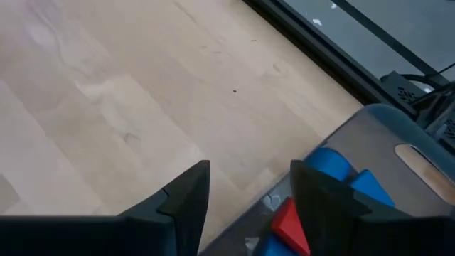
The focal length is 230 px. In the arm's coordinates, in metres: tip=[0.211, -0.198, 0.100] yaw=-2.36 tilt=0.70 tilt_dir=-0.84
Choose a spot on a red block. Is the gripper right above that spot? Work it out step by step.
Red block: pixel (286, 227)
Where the gripper would land: (236, 189)
Gap right in the picture ≈ 0.035 m
Gap up in the picture ≈ -0.030 m
Picture right, in the arm's axes = (cos(yaw), sin(yaw)) = (cos(-2.36), sin(-2.36)) = (-0.710, -0.704)
Picture up, in the arm's axes = (-sin(yaw), cos(yaw)) = (0.704, -0.710)
Move = gap right × picture right + gap up × picture up = 0.035 × (-0.710, -0.704) + (-0.030) × (0.704, -0.710) = (-0.046, -0.003) m
Target = tip + move = (0.211, -0.198) + (-0.046, -0.003) = (0.165, -0.201) m
Distance to move = √((-0.046)² + (-0.003)²) = 0.046 m
Lined up (within 0.02 m)? 0.046 ≥ 0.02, so no
